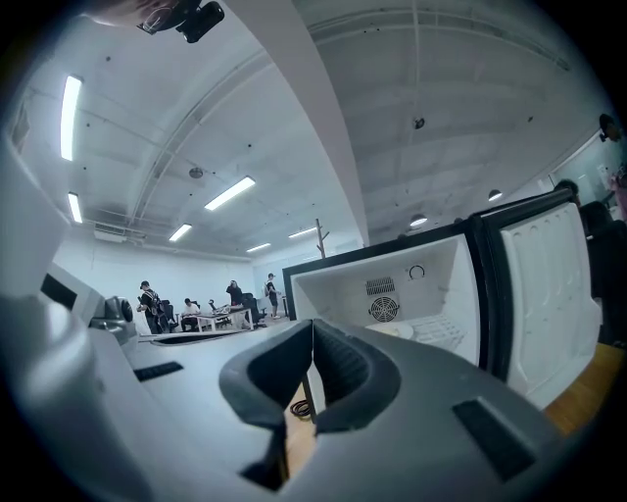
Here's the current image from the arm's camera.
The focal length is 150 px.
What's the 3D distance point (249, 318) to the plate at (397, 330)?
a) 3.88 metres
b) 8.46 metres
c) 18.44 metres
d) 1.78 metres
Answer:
a
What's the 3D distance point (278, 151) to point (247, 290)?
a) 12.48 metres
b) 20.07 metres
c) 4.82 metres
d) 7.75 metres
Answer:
c
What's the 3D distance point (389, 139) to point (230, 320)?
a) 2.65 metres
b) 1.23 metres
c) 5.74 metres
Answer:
c
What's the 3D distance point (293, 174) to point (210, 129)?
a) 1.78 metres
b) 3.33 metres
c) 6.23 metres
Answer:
a
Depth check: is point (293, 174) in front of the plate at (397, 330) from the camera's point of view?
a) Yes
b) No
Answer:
b
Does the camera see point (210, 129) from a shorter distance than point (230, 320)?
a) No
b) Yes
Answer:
b
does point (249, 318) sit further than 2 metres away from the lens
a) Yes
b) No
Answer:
a
